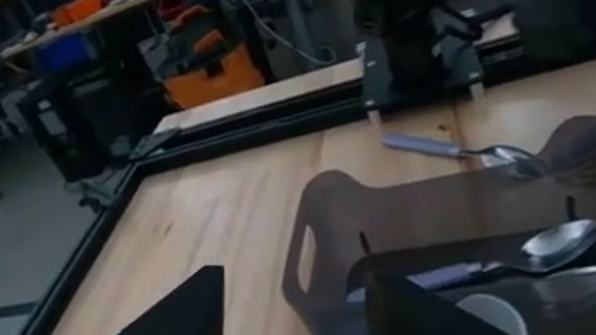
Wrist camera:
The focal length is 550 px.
Q: In this picture, how far from the camera is the surface at [160, 96]? Give it in m. Roughly is fine.
A: 2.9 m
Q: Check whether the distance from the camera to the surface at [43, 124] is below 6.6 m. Reply YES or NO.
A: YES
Q: So how far away from us is the surface at [328, 283] in this picture? Give it in m. Roughly is fine.
A: 0.4 m
